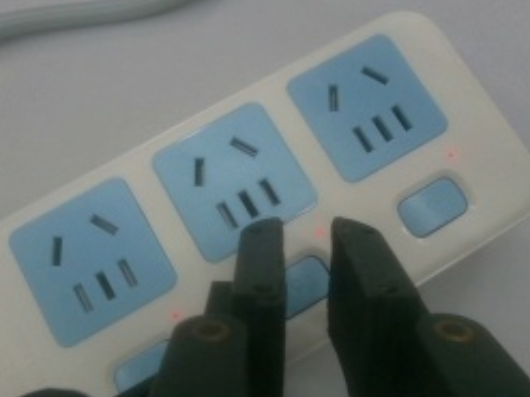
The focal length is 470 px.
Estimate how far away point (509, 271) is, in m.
0.151
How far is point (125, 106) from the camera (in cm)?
16.2
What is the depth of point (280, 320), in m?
0.075
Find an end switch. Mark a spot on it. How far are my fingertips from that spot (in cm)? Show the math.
Where the fingertips would meet: at (302, 252), depth ≈ 11.2 cm
End switch: at (432, 202), depth ≈ 12.4 cm
Ahead = object depth - fingertip depth = 12.4 - 11.2 = 1.2 cm
Right of the fingertips ≈ 3.6 cm
Down from the fingertips ≈ -1.2 cm
Total distance = √(ahead² + right² + down²) = √(1.2² + 3.6² + (-1.2)²) = 4.0 cm
